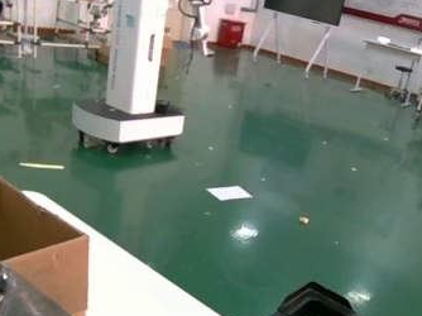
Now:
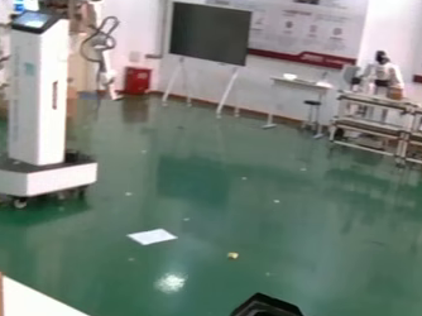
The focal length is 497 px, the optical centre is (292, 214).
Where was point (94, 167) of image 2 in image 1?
[181, 119]
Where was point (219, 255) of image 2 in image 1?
[290, 218]
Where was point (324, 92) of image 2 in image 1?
[417, 59]
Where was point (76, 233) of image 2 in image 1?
[160, 182]
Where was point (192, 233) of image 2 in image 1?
[267, 192]
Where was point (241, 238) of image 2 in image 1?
[315, 203]
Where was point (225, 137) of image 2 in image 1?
[311, 97]
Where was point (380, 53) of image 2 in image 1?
out of view
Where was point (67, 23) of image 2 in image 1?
out of view
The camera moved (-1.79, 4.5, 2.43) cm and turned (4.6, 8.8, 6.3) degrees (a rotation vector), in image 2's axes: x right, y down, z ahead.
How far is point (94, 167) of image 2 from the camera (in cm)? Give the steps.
Same point in image 1: (181, 119)
Lens distortion: small
With the camera's turn undone = (181, 119) rotated by (-4.6, -8.8, -6.3) degrees = (91, 174)
Parallax in y = 174 - 167 = 7 px, too small to triangulate
Depth by eye ≈ 356.1 cm
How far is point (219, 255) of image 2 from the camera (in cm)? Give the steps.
Same point in image 1: (290, 218)
Lens distortion: small
With the camera's turn undone = (290, 218) rotated by (-4.6, -8.8, -6.3) degrees = (216, 263)
Parallax in y = 263 - 255 = 8 px, too small to triangulate
Depth by eye ≈ 292.9 cm
